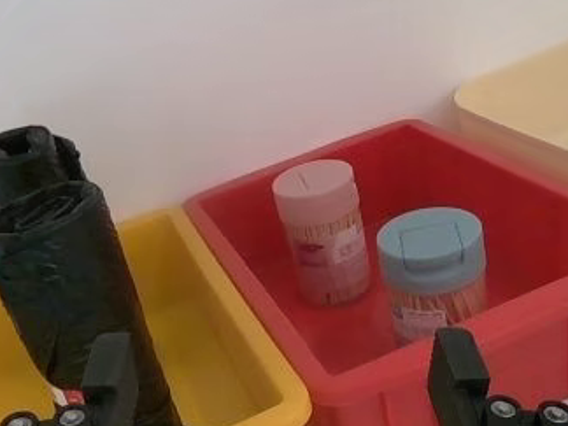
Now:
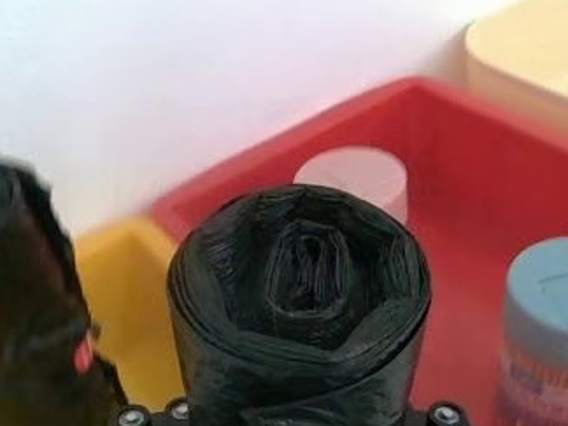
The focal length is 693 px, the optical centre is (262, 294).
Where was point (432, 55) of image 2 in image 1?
[427, 106]
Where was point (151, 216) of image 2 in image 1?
[182, 209]
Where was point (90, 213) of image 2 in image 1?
[136, 201]
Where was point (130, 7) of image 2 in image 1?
[166, 64]
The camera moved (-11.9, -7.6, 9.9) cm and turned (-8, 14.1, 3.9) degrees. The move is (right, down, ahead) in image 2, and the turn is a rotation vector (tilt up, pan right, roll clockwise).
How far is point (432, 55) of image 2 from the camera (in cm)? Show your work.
Match in image 1: (427, 106)
Lens distortion: small
Corrected for the turn = (427, 106) rotated by (8, -14.1, -3.9) degrees = (240, -2)
Parallax in x = 240 − 432 = -192 px
Pixels from centre = 240 − 262 = -22 px
Depth = (focal length × move right − pixels from centre × move ahead) ÷ parallax = (693 × (-11.9) − (-22) × 9.9) ÷ (-192) = (-8246.7 − (-217.8)) ÷ (-192) = -8028.9 ÷ (-192) = 41.8 cm
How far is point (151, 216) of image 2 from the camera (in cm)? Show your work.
Match in image 1: (182, 209)
Lens distortion: small
Corrected for the turn = (182, 209) rotated by (8, -14.1, -3.9) degrees = (-15, 112)
Parallax in x = -15 − 151 = -166 px
Pixels from centre = -15 − 262 = -277 px
Depth = (focal length × move right − pixels from centre × move ahead) ÷ parallax = (693 × (-11.9) − (-277) × 9.9) ÷ (-166) = (-8246.7 − (-2742.3)) ÷ (-166) = -5504.4 ÷ (-166) = 33.2 cm
